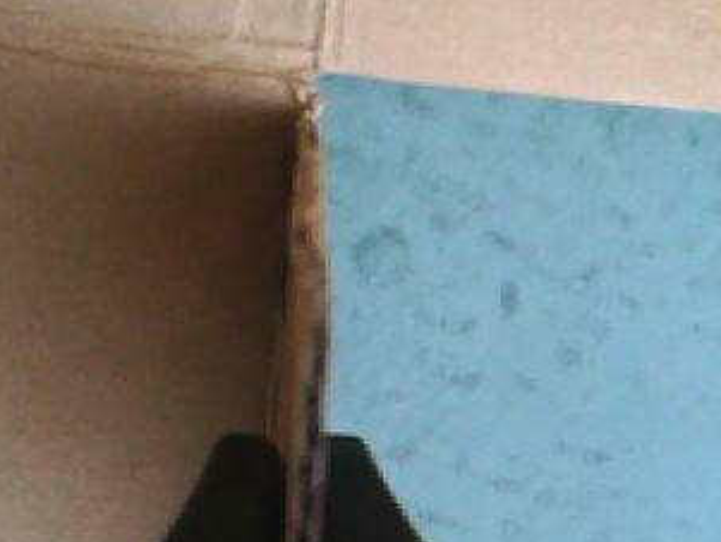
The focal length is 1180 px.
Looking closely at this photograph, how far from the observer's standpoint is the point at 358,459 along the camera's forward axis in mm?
115

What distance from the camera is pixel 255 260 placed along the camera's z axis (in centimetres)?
16.0

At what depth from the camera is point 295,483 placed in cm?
10.7

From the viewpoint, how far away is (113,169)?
0.150 m

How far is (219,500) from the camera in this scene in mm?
103

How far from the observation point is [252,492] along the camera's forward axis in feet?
0.342

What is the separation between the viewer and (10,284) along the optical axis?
0.151 m
